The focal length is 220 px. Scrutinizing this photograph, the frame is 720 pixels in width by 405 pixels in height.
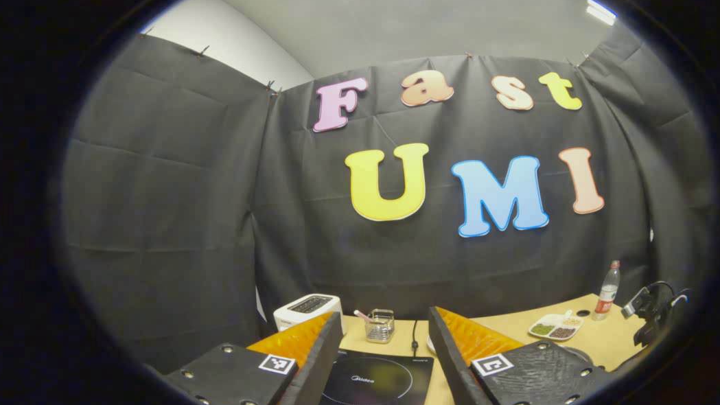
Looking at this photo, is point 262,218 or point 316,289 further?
point 262,218

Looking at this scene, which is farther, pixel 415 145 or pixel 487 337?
pixel 415 145

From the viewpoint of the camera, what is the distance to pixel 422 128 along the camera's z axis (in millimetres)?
884

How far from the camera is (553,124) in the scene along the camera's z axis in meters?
0.64

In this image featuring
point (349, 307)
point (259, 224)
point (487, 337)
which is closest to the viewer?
point (487, 337)

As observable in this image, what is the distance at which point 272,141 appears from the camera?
3.754ft

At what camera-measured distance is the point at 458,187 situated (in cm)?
78.7

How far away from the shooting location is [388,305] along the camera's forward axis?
0.82 metres

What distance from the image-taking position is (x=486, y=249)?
2.334 ft

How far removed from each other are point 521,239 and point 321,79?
1.49m

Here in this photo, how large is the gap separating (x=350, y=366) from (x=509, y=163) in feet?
3.16

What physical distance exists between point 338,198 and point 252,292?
0.69m

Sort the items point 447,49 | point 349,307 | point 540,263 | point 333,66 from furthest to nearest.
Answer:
point 333,66
point 447,49
point 349,307
point 540,263

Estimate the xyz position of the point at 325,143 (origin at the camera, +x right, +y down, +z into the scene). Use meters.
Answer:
(-0.176, -0.332, 1.046)

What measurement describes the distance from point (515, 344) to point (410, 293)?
806 millimetres

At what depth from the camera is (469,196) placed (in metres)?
0.76

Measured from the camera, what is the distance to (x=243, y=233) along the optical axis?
98.1 cm

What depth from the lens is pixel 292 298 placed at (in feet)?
3.15

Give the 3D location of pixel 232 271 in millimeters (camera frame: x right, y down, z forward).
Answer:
(-609, 359, 858)

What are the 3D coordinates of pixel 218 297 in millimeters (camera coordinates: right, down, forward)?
(-648, 469, 741)

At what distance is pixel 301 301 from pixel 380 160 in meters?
0.70

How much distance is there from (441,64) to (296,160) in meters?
1.00

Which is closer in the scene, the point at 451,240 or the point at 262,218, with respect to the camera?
the point at 451,240
